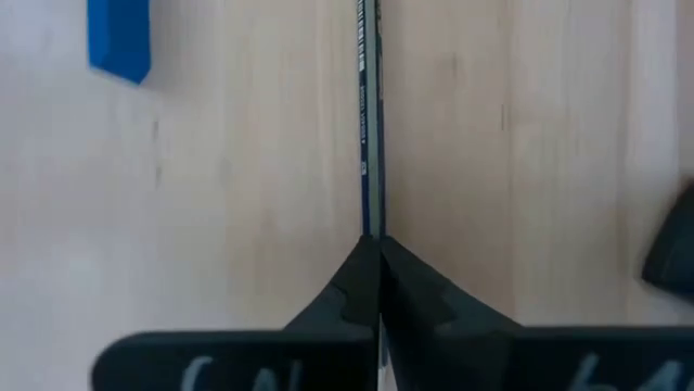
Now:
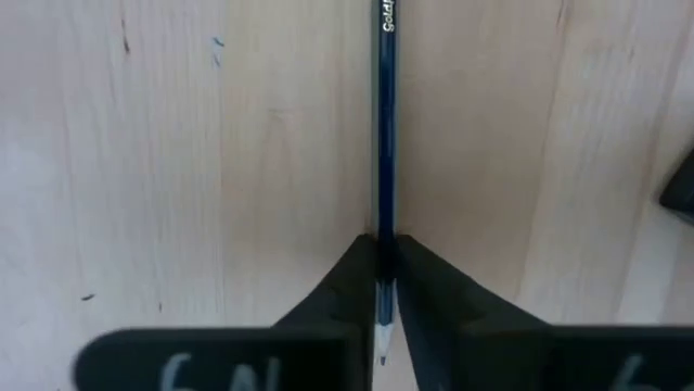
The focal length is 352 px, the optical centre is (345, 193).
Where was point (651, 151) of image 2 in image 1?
[620, 228]
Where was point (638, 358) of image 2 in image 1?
on the gripper
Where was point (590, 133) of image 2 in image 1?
[553, 214]
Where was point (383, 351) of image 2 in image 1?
out of view
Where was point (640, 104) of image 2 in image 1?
[597, 185]
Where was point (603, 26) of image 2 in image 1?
[544, 122]
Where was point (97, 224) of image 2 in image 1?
[137, 309]
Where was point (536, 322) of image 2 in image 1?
on the gripper
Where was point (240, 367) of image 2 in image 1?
on the gripper
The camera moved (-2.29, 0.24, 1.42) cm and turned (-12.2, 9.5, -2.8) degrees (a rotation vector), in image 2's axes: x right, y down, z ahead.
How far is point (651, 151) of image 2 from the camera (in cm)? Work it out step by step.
Same point in image 1: (620, 228)
Lens distortion: small
Without the rotation = (620, 228) rotated by (12.2, -9.5, 2.8) degrees = (536, 164)
Disparity in x = 536 - 651 = -115 px
Pixels from centre = 536 - 345 = 191 px
Depth = (focal length × move right - pixels from centre × move ahead) / disparity = (352 × (-2.29) - 191 × 1.42) / (-115) = (-806.08 - 271.22) / (-115) = -1077.3 / (-115) = 9.4 cm
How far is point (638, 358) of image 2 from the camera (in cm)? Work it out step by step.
Same point in image 1: it moves with the camera, so can't triangulate
Depth by eye ≈ 3.5 cm
